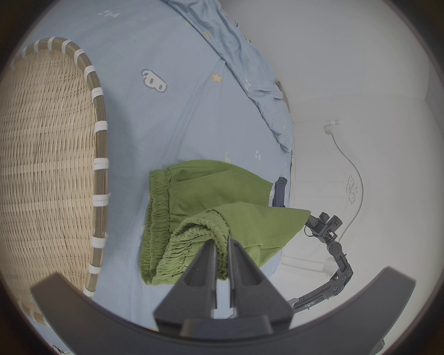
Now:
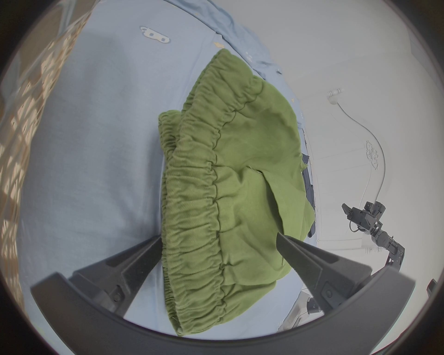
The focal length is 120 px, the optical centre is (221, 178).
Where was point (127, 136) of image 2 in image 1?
[132, 182]
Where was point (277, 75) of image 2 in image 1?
[274, 102]
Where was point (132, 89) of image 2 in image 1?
[134, 149]
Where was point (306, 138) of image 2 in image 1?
[294, 161]
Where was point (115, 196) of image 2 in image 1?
[125, 212]
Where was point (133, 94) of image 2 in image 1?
[135, 153]
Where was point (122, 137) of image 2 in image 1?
[130, 183]
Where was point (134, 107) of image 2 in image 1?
[136, 163]
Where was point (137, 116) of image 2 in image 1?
[137, 170]
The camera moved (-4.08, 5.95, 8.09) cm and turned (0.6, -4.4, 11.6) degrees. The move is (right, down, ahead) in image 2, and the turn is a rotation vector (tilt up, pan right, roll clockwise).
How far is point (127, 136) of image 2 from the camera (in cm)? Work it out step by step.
Match in image 1: (132, 182)
Lens distortion: too large to triangulate
Estimated depth ≈ 6.7 cm
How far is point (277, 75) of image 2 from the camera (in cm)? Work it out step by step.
Match in image 1: (274, 102)
Lens distortion: too large to triangulate
Estimated depth ≈ 42.4 cm
